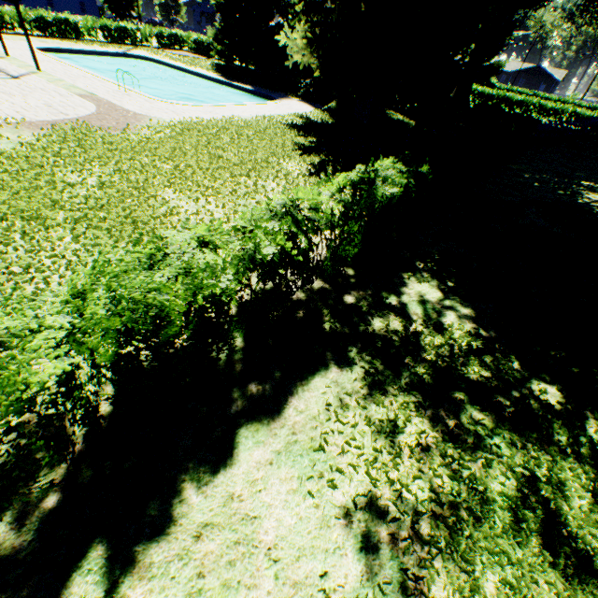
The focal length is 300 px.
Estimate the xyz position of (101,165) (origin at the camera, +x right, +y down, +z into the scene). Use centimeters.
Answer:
(-607, -409, 918)

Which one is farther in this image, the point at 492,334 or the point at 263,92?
the point at 263,92

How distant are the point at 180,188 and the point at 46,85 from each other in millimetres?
14254

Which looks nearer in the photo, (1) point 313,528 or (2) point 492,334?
(1) point 313,528

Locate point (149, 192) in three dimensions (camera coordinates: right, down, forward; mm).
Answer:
(-4216, -3008, 8406)

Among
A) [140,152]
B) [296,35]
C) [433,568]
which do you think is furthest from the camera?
[296,35]

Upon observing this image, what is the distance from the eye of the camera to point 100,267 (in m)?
3.27

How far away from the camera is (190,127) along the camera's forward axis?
13.6m

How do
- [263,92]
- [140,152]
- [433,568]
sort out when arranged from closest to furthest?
[433,568]
[140,152]
[263,92]

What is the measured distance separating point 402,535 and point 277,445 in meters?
1.58

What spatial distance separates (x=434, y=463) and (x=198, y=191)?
8.78m

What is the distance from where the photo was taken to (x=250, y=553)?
2854 mm

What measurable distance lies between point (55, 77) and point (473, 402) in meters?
25.6

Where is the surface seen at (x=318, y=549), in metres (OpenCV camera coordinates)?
(0.19, 2.45, 2.92)

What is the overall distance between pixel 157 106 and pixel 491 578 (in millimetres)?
20493

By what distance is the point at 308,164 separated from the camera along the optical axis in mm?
12172

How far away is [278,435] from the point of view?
379 centimetres

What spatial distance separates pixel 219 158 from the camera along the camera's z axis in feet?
36.5

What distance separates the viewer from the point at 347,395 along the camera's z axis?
437 cm

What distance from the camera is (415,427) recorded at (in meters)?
4.04

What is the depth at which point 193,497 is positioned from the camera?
125 inches

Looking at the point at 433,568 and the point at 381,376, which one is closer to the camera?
the point at 433,568

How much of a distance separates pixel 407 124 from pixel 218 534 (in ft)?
86.4
